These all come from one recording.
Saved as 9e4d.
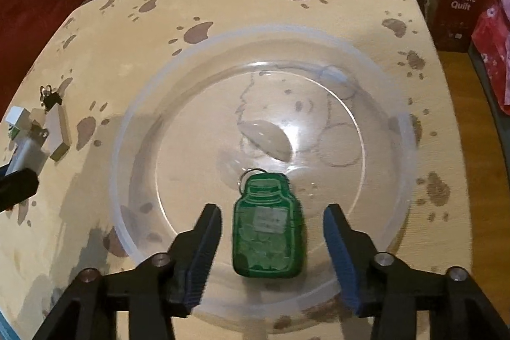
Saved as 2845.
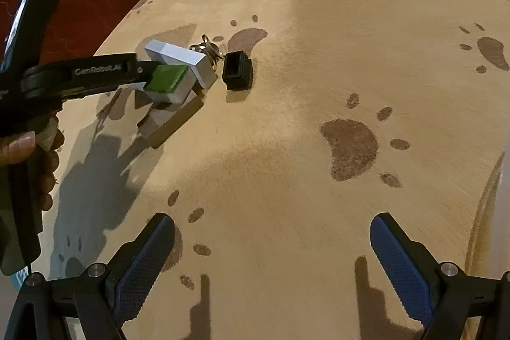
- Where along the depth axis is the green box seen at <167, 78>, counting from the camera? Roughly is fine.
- About 20 centimeters
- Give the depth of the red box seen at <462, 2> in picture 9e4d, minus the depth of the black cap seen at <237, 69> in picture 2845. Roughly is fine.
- 64 centimeters
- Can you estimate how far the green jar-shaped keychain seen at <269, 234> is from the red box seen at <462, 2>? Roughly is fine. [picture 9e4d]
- About 133 centimeters
